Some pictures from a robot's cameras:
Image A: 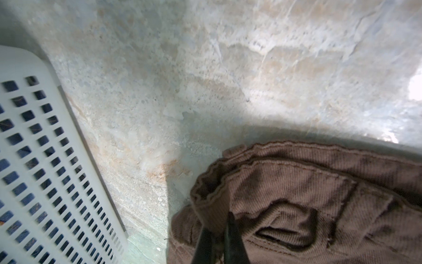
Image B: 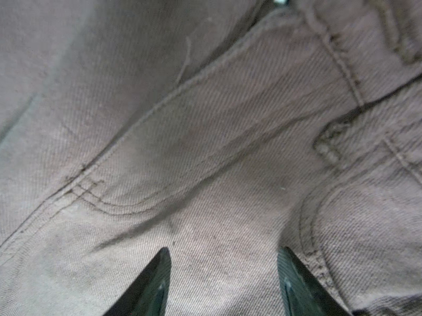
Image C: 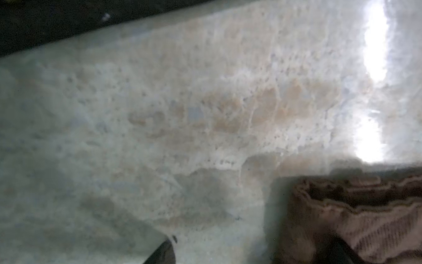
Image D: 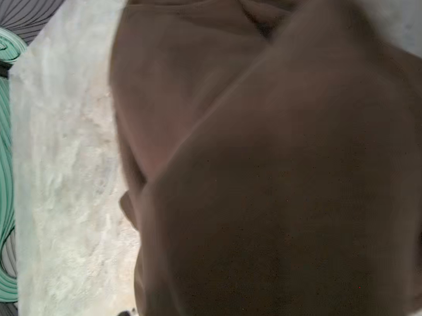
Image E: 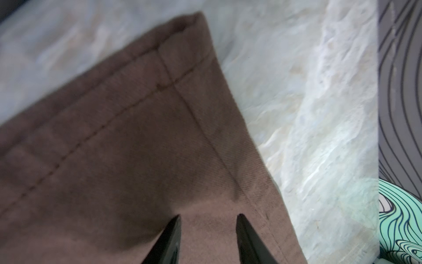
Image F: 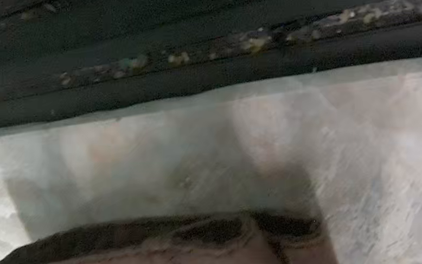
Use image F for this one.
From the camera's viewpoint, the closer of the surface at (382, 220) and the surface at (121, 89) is the surface at (382, 220).
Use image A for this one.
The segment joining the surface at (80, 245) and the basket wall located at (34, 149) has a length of 0.109 meters.
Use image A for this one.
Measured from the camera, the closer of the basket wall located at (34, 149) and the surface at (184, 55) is the surface at (184, 55).
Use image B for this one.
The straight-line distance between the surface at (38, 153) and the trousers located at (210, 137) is 0.108 meters.
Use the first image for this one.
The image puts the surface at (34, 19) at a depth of 0.130 meters.
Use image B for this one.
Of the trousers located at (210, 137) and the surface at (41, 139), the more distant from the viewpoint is the surface at (41, 139).
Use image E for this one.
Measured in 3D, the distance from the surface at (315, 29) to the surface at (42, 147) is 0.164 meters.
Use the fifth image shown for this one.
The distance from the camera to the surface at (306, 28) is 0.099 meters.
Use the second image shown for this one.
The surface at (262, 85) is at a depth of 0.076 meters.
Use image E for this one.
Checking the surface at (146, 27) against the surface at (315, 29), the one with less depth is the surface at (146, 27).
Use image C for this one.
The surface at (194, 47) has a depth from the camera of 0.066 meters.
